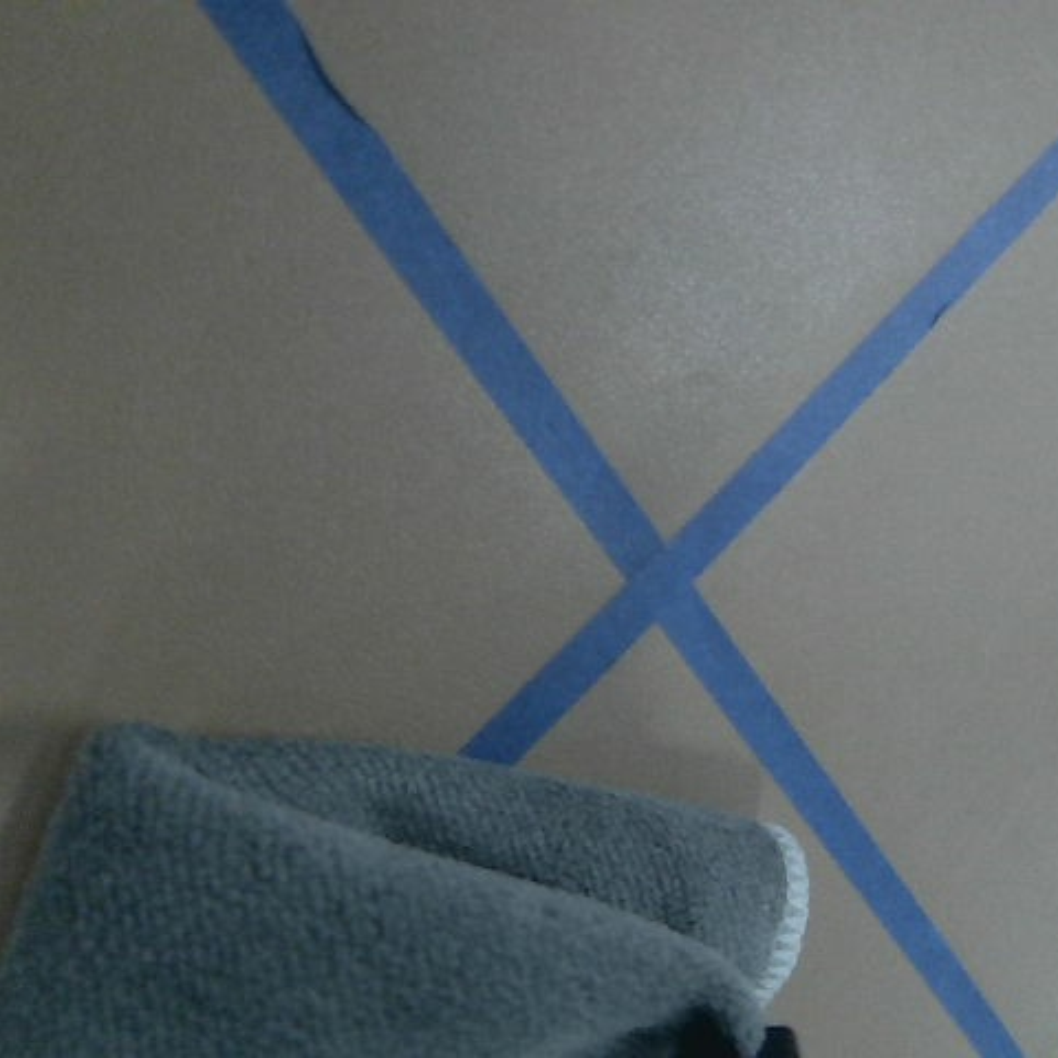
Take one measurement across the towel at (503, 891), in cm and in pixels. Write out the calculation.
Real span ≈ 13.8 cm
Edge pixels: (27, 891), (803, 891)
Span in the image = 803 - 27 = 776 px
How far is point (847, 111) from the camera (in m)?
0.195
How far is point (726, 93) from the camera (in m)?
0.180
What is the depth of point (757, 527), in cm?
19.8
